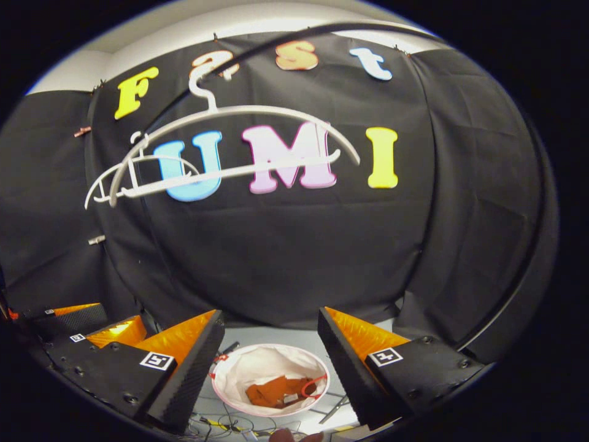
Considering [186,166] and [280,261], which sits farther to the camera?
[280,261]

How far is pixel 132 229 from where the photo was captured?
0.709 m

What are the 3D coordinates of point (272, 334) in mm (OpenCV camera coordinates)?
(-116, 813, 1044)

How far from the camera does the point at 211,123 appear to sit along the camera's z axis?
2.123 feet

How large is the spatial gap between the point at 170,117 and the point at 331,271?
1085 mm

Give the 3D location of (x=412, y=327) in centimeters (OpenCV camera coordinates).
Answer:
(85.6, 80.8, 98.6)

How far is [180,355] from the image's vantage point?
65 millimetres

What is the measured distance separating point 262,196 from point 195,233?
1.167ft

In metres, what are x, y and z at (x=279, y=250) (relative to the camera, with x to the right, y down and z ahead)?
(-0.063, 0.143, 0.840)

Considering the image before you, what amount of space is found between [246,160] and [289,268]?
56.4 cm

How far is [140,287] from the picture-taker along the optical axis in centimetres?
78.6

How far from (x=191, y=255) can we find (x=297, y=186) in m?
0.594

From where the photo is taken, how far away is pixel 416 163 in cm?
76.5

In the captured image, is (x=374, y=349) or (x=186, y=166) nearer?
(x=374, y=349)

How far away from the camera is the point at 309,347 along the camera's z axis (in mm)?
949

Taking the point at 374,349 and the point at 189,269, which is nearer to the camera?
the point at 374,349

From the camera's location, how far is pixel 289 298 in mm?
951

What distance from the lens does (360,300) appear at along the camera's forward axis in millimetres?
1032

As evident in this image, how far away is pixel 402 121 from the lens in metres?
0.720

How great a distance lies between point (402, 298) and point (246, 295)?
1.017m

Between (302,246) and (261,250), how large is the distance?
0.580 ft
